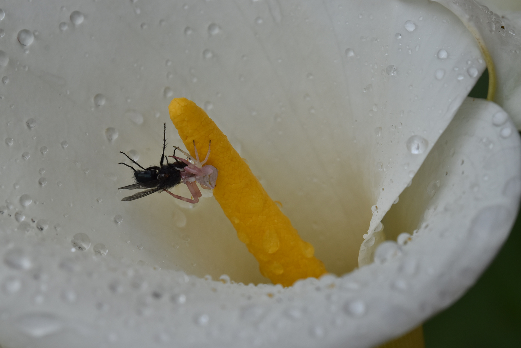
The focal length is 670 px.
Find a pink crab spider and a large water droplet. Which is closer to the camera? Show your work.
Pink crab spider: pixel (196, 175), depth ≈ 13.3 cm
Large water droplet: pixel (39, 324), depth ≈ 9.3 cm
Comparison: 9.3 < 13.3
Closer to the camera: large water droplet
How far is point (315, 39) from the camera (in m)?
0.146
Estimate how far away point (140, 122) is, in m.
0.147
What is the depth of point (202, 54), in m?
0.149
